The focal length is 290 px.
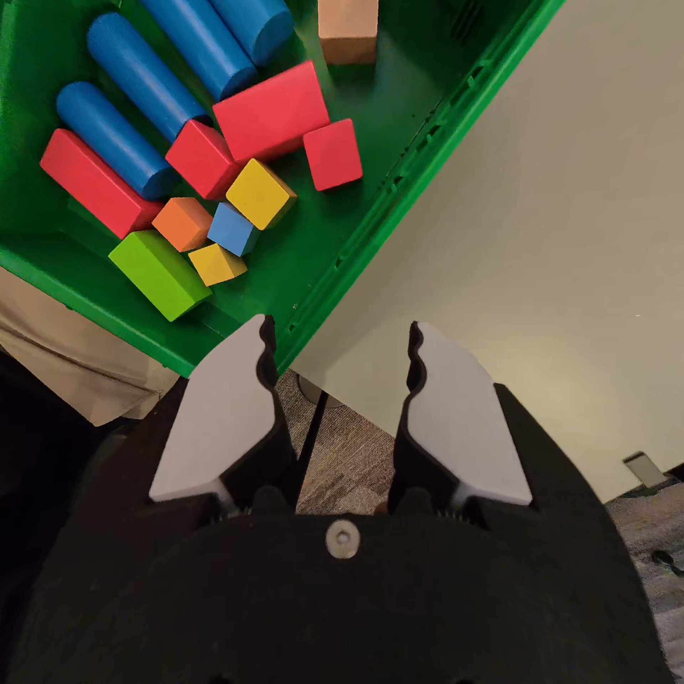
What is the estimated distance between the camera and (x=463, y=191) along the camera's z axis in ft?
0.65

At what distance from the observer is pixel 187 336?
9.18 inches

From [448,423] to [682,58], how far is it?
10.07 inches

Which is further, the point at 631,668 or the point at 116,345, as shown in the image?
the point at 116,345

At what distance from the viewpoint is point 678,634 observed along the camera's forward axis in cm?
162.4

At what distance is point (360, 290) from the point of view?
0.760 feet

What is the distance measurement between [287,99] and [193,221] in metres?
0.10

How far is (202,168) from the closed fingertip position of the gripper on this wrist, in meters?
0.13

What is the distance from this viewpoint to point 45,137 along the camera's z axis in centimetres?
18.1

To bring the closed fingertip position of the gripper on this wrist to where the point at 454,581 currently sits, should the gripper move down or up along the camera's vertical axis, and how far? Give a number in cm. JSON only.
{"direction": "down", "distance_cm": 4.7}

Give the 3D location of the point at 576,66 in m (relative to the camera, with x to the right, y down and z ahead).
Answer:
(0.135, -0.159, 0.166)

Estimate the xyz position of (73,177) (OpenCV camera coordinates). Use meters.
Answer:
(-0.172, -0.106, 0.184)

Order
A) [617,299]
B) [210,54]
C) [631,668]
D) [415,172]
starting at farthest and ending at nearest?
[617,299], [210,54], [415,172], [631,668]

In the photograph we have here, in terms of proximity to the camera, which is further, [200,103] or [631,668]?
[200,103]

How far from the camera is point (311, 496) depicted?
1.39 meters

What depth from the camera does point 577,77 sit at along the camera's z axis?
0.550ft

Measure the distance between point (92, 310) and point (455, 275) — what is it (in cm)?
26.6

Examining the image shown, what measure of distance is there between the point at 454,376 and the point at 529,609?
0.06 meters

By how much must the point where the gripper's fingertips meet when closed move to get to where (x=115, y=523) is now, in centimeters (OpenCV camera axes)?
(-4.3, 4.4, -8.9)

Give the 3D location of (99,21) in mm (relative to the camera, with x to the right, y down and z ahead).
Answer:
(-128, -169, 151)

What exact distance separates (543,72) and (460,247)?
0.338 ft

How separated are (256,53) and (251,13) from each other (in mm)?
15

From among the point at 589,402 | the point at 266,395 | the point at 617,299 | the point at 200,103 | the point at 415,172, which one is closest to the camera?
the point at 266,395

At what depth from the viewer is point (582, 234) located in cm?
20.1

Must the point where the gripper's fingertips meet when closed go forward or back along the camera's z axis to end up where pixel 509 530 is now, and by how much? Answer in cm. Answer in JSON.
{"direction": "back", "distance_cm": 8.9}

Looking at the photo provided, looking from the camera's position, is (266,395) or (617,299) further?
(617,299)

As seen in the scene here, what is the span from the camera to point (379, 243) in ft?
0.40
